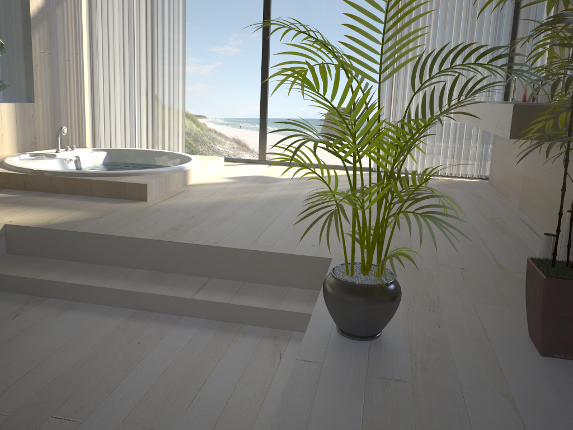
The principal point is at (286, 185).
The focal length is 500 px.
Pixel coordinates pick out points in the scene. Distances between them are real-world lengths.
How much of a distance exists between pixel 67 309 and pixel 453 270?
182 cm

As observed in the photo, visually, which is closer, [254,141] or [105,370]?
[105,370]

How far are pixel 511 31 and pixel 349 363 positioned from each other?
434 cm

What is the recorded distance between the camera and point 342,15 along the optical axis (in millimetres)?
14897

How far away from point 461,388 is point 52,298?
1.97m

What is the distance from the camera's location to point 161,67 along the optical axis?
5.47 m

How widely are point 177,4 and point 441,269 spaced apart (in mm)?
4243

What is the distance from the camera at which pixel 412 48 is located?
1452mm

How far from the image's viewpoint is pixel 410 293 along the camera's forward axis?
2019mm

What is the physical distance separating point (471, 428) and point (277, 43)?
14.8m

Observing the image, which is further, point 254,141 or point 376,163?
point 254,141

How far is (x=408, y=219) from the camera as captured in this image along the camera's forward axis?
1.41 metres

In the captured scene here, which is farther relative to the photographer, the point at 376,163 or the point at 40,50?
the point at 40,50

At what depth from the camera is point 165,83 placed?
546 centimetres

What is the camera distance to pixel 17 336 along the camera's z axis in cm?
207

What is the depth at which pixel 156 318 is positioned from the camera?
2.28 m

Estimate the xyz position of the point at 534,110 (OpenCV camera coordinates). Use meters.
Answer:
(1.24, -0.37, 2.47)

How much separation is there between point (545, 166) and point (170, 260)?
2390 millimetres

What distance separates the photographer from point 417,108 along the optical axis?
161 cm

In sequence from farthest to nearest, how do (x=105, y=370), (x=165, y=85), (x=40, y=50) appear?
(x=165, y=85) > (x=40, y=50) > (x=105, y=370)

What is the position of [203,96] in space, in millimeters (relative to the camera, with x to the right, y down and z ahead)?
(-2519, -2687, 15016)

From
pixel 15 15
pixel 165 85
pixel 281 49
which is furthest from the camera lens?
pixel 281 49

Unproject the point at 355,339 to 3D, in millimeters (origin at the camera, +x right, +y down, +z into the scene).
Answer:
(222, 496, 1594)
